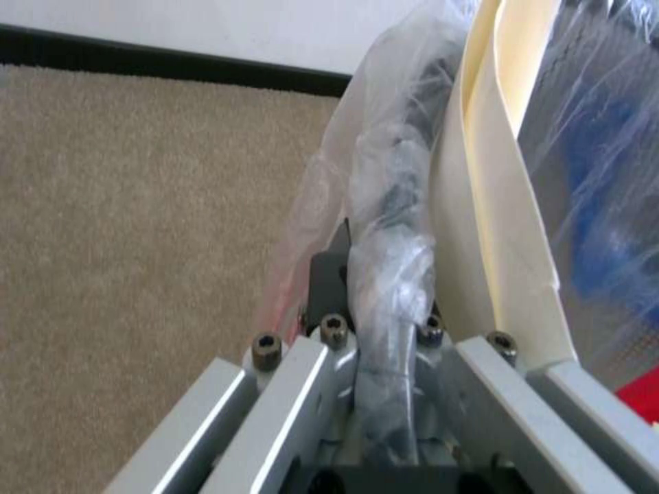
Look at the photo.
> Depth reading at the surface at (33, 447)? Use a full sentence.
By my estimate, the surface at (33, 447) is 37.3cm from the camera.
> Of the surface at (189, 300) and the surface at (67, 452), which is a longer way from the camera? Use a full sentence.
Of the surface at (189, 300) and the surface at (67, 452), the camera is farther from the surface at (189, 300).
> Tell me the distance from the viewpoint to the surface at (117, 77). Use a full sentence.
From the lens, the surface at (117, 77) is about 60.4cm away.
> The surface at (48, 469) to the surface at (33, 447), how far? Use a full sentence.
In the real scene, the surface at (48, 469) and the surface at (33, 447) are separated by 2.5cm, point to point.
